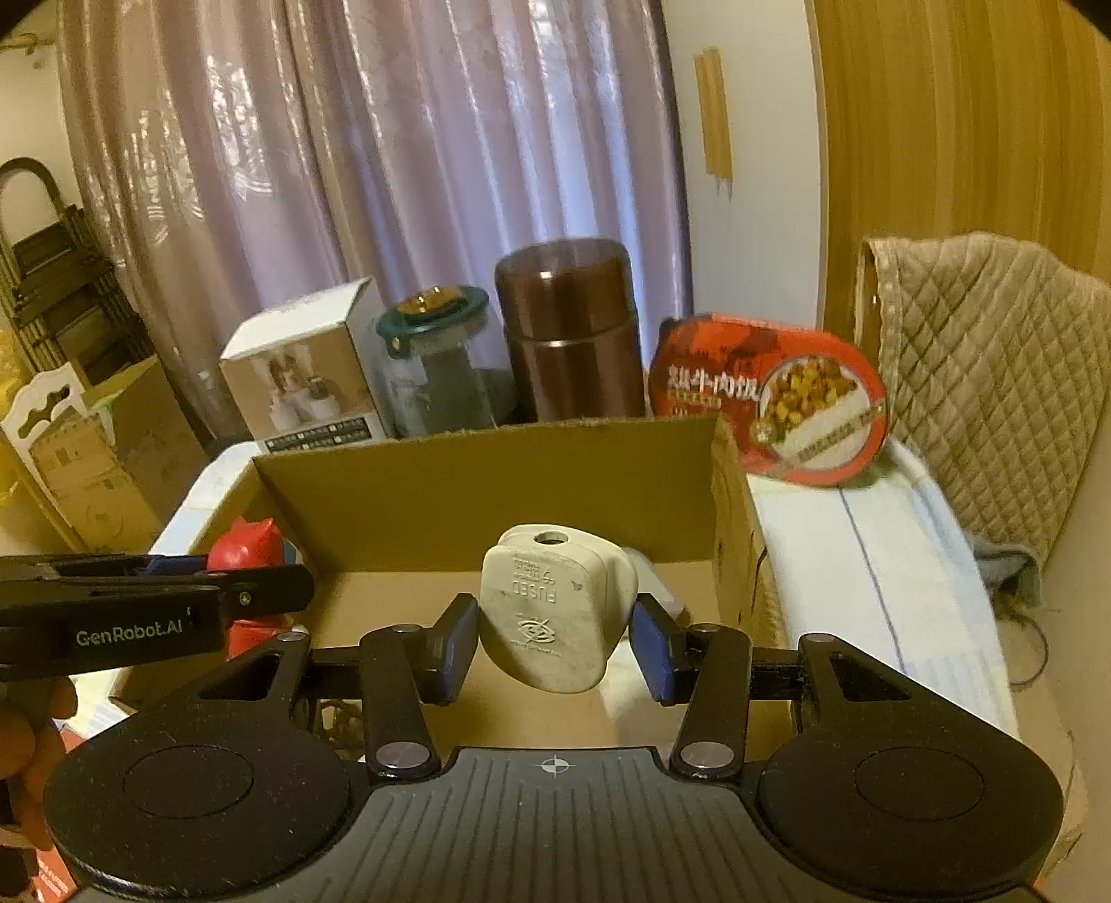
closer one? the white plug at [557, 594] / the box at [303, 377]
The white plug.

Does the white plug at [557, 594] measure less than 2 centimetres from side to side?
No.

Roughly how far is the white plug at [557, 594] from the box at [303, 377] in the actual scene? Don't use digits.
Thirty-seven centimetres.

